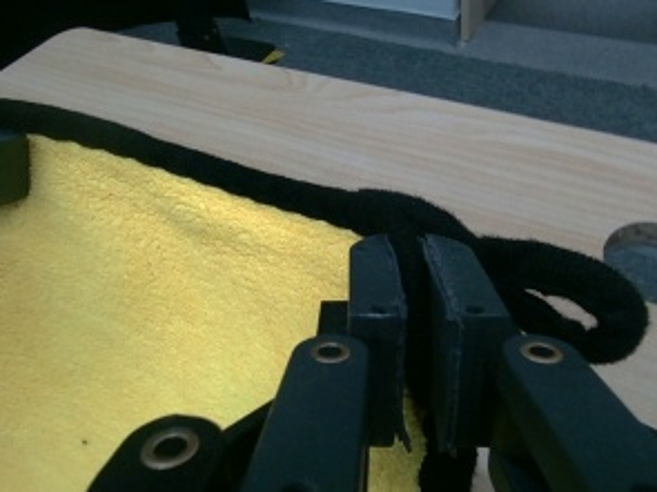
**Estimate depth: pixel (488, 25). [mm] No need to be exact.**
1416 mm

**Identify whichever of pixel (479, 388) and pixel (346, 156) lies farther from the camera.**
pixel (346, 156)

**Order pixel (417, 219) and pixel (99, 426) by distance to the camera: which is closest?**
pixel (417, 219)

